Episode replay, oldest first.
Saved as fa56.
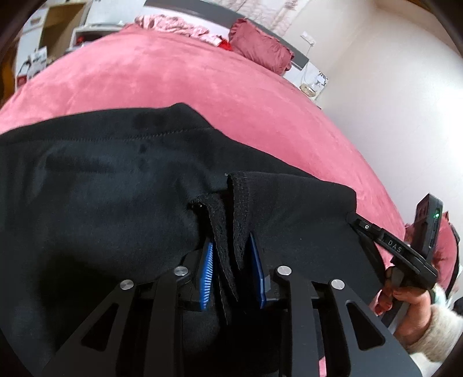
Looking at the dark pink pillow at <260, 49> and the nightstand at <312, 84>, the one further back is the nightstand.
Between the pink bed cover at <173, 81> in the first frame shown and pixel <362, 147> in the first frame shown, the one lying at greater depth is pixel <362, 147> in the first frame shown.
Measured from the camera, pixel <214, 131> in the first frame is 0.149m away.
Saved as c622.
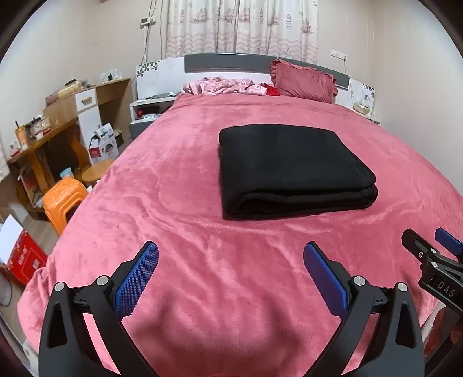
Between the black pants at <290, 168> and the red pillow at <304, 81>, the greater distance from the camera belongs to the red pillow.
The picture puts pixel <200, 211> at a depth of 0.268m.
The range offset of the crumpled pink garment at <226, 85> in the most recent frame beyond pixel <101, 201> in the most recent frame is 1.017m.
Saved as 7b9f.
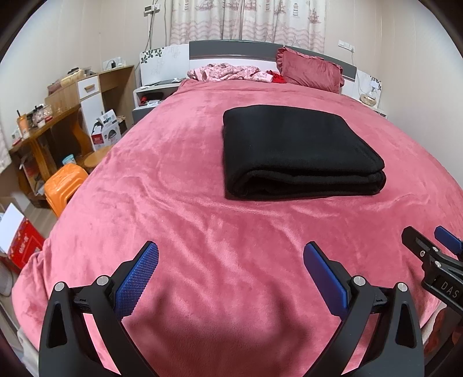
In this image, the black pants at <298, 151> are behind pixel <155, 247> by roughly 0.121m.
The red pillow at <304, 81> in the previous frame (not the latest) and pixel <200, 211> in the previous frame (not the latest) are 1.794m apart.
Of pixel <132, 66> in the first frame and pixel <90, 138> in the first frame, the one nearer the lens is pixel <90, 138> in the first frame.
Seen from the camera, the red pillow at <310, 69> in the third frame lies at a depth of 1.311m.
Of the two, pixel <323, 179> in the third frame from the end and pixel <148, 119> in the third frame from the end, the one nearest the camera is pixel <148, 119> in the third frame from the end.
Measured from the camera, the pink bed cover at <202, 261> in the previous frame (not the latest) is 0.204m away.
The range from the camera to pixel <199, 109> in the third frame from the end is 0.227m.
